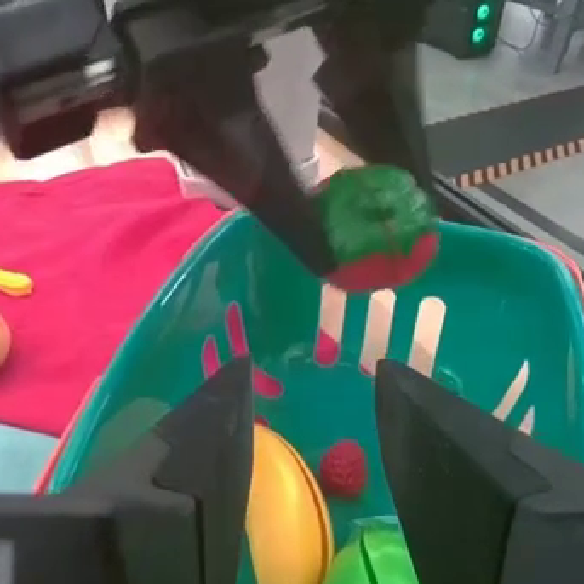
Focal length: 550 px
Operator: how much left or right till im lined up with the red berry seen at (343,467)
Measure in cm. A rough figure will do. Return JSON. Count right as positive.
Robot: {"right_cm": 3}
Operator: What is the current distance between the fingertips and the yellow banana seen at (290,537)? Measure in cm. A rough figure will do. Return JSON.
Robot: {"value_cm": 13}
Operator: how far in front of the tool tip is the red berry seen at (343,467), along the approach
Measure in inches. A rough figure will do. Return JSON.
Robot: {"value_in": 5}
